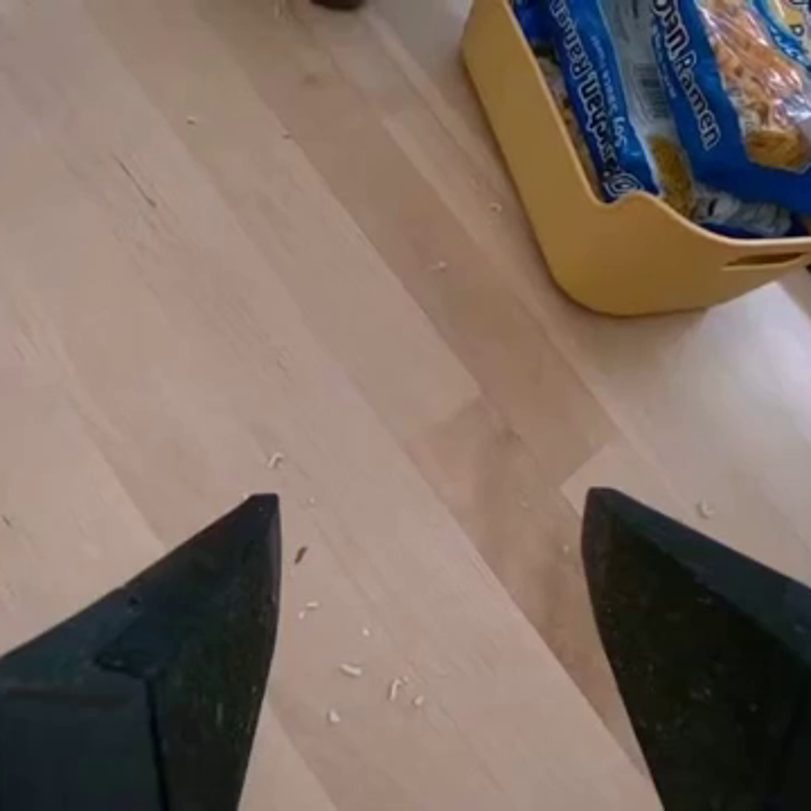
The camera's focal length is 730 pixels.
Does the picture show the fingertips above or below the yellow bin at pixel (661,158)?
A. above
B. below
B.

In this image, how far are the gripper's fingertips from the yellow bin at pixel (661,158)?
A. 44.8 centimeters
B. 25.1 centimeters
B.

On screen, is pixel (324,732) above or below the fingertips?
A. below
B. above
A.

